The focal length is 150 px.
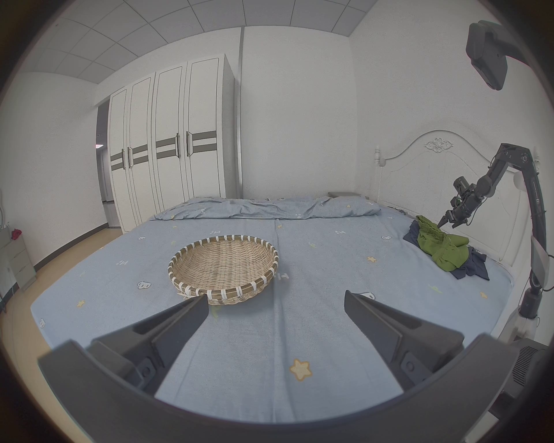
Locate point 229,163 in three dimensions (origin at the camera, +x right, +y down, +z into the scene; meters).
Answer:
(-0.506, -0.632, 1.513)

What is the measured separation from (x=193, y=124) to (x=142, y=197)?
3.244 feet

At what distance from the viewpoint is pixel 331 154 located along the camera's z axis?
5.878 feet

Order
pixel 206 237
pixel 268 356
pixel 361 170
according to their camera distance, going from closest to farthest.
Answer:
pixel 268 356 → pixel 206 237 → pixel 361 170

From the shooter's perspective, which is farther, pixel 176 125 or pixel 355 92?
pixel 355 92

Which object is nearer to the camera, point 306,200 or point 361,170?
point 306,200

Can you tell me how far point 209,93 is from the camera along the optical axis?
3.448 ft

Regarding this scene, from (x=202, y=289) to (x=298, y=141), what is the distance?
191.5 cm

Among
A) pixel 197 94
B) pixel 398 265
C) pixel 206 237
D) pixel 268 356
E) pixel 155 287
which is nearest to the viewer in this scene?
pixel 268 356

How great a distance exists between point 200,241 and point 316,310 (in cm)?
38.6

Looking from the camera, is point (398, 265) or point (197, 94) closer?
point (398, 265)

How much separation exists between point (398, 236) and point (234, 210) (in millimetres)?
934

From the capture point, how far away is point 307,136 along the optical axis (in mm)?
1709

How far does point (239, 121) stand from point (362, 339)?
209.8cm

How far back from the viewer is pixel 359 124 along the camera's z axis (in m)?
1.577

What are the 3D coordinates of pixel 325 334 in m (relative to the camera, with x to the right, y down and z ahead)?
(0.092, 0.214, 0.235)

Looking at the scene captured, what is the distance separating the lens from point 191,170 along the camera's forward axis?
50.39 inches

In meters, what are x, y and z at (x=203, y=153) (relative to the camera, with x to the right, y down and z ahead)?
(-0.683, -0.642, 1.240)

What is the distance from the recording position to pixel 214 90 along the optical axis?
1.045 m

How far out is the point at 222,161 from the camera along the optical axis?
128.2 centimetres

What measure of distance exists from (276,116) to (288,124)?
172 millimetres

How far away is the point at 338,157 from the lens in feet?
5.922

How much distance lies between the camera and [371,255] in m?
0.485
